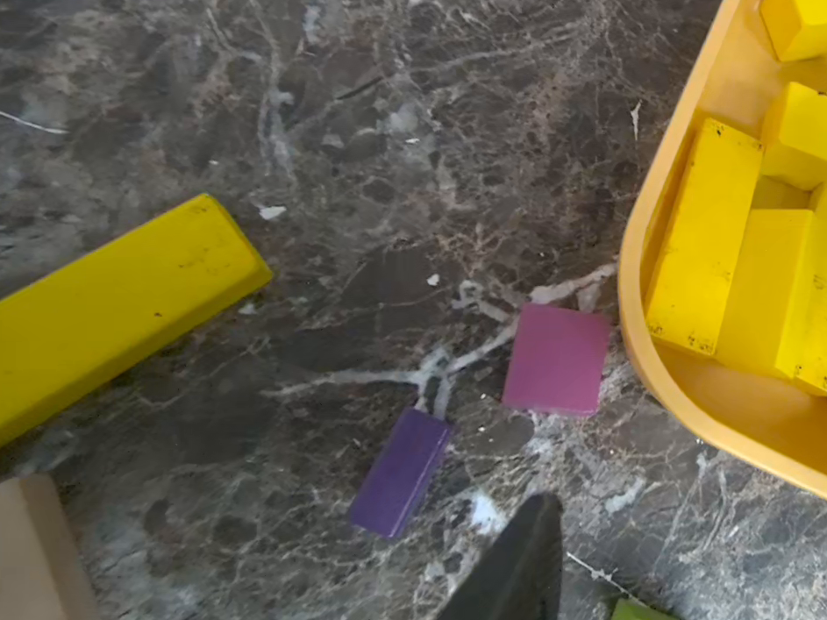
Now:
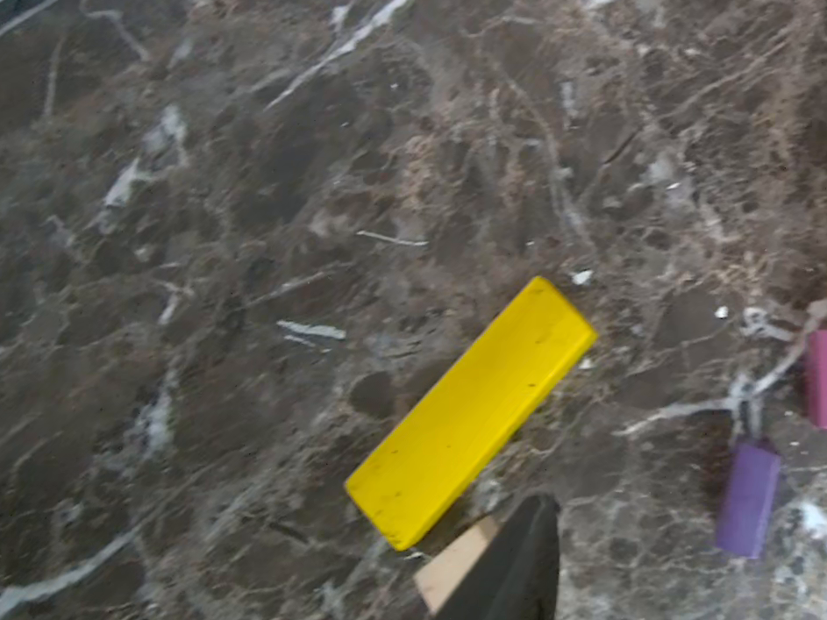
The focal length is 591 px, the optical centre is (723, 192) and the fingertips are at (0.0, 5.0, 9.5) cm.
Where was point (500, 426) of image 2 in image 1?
[93, 358]
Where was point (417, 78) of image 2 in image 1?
out of view
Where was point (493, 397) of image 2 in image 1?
[95, 322]
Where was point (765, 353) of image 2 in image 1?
[471, 330]
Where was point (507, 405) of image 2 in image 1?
[113, 333]
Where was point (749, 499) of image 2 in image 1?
[397, 478]
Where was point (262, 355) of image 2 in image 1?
out of view
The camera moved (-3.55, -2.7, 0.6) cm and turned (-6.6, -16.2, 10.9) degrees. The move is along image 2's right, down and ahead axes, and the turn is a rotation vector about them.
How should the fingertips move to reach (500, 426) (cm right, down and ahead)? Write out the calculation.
Match in image 1: (93, 358)
Lens distortion: small
Corrected for the turn = (93, 358) rotated by (6.6, 16.2, -10.9) degrees = (409, 337)
Parallax in x = 409 - 500 = -91 px
Pixels from centre = 409 - 723 = -314 px
Depth = (focal length · move right - pixels from centre · move ahead) / parallax = (591 · (-3.55) - (-314) · 0.6) / (-91) = (-2098.05 - (-188.4)) / (-91) = -1909.65 / (-91) = 21.0 cm
Right of the camera ≈ -8.0 cm
Down from the camera ≈ 7.8 cm
Offset = (right, down, depth) - fingertips = (-8.0, 7.8, 21.0) - (0.0, 5.0, 9.5) = (-8.0, 2.8, 11.5) cm
Is that point where the fingertips would close? no
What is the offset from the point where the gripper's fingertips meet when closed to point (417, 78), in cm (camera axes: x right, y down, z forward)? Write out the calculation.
Match in image 1: out of view, so can't triangulate
Estimated depth ≈ 25.2 cm
Right of the camera ≈ -13.1 cm
Down from the camera ≈ -4.5 cm
Offset = (right, down, depth) - fingertips = (-13.1, -4.5, 25.2) - (0.0, 5.0, 9.5) = (-13.1, -9.5, 15.7) cm
Is that point where the fingertips would close? no
